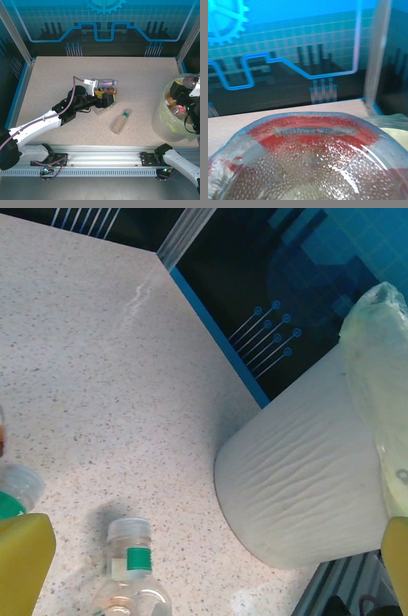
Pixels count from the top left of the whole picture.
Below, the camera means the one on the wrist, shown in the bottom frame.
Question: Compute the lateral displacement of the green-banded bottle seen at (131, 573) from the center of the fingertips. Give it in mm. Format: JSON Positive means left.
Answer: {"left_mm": 72}

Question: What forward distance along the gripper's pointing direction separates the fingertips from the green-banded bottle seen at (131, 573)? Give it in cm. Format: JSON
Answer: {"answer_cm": 11.9}

